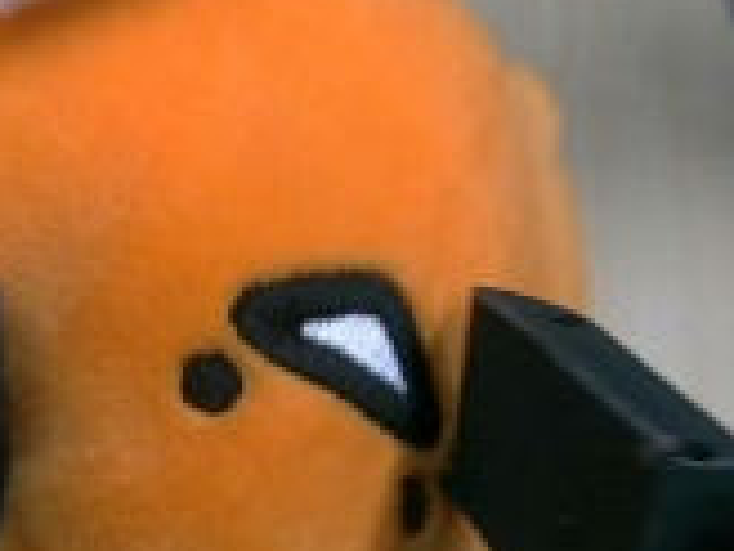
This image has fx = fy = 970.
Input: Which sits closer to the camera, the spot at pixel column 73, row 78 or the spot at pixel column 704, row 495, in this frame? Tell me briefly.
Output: The spot at pixel column 704, row 495 is nearer the lens.
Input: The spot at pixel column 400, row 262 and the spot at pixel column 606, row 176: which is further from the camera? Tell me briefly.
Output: It would be the spot at pixel column 606, row 176.
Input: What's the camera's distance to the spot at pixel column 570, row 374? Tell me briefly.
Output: It's about 0.084 m away.
